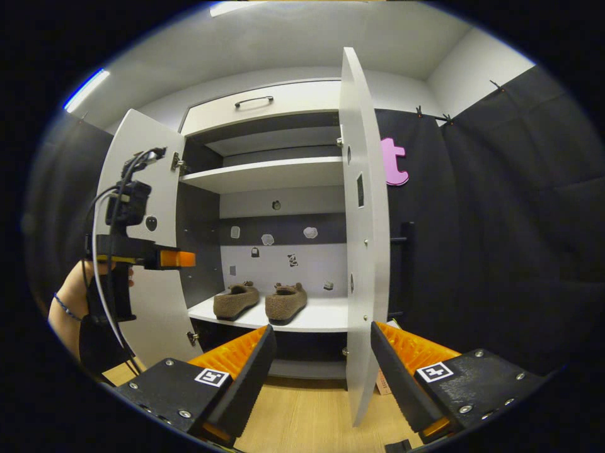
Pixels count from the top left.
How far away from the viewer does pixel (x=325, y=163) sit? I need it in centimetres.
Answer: 50.9
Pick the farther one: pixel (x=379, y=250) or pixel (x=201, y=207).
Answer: pixel (x=201, y=207)
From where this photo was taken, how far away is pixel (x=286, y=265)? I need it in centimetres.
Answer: 78.5
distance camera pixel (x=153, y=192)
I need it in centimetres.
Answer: 42.7
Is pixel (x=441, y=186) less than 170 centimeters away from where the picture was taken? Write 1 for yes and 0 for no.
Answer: 1
